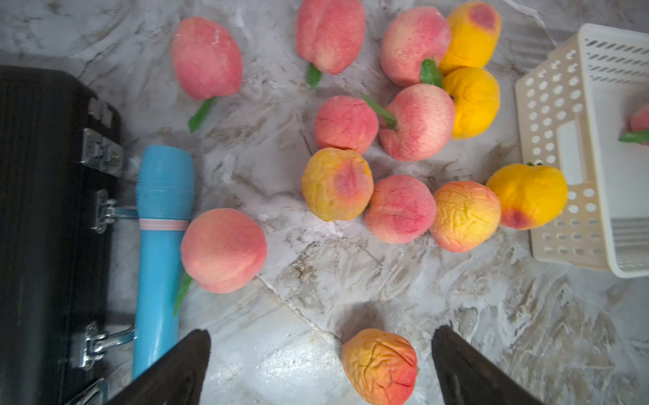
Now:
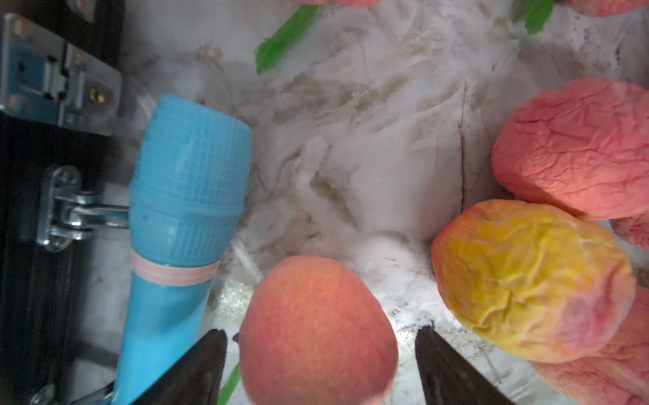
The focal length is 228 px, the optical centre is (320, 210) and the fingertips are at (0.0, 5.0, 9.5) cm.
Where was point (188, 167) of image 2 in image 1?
[163, 169]
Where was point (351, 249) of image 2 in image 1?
[263, 207]
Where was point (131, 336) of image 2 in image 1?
[145, 262]
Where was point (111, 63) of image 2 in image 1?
[118, 143]
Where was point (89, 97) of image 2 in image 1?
[112, 156]
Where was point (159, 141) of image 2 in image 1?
[147, 162]
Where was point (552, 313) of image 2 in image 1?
[328, 182]
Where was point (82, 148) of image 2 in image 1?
[109, 182]
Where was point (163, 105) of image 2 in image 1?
[147, 149]
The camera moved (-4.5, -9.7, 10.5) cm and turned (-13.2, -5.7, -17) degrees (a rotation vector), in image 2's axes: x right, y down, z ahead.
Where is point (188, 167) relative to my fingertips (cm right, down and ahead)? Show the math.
Same point in image 1: (163, 169)
Lens distortion: small
With the camera's turn undone = (163, 169) rotated by (13.2, 5.7, 17) degrees = (208, 73)
Shift in y = 73 - 167 = -94 px
Pixels from centre = 73 - 210 = -137 px
Depth = (focal length * move down - pixels from centre * move ahead) / shift = (228 * (-9.7) - (-137) * 10.5) / (-94) = (-2211.6 - (-1438.5)) / (-94) = -773.1 / (-94) = 8.2 cm
Right of the camera ≈ -4.7 cm
Down from the camera ≈ -1.4 cm
From the fingertips = (right, down, depth) - fingertips = (-4.7, -1.4, 8.2) - (0.0, 5.0, 9.5) = (-4.7, -6.4, -1.3) cm
Would closing now pinch that exact spot? no
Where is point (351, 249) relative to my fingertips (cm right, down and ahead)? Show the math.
Same point in image 1: (263, 207)
Lens distortion: small
With the camera's turn undone = (263, 207) rotated by (13.2, 5.7, 17) degrees = (296, 141)
Shift in y = 141 - 249 = -108 px
Pixels from centre = 141 - 210 = -69 px
Depth = (focal length * move down - pixels from centre * move ahead) / shift = (228 * (-9.7) - (-69) * 10.5) / (-108) = (-2211.6 - (-724.5)) / (-108) = -1487.1 / (-108) = 13.8 cm
Right of the camera ≈ 1.9 cm
Down from the camera ≈ 2.2 cm
From the fingertips = (right, down, depth) - fingertips = (1.9, 2.2, 13.8) - (0.0, 5.0, 9.5) = (1.9, -2.8, 4.3) cm
Would closing now pinch that exact spot? no
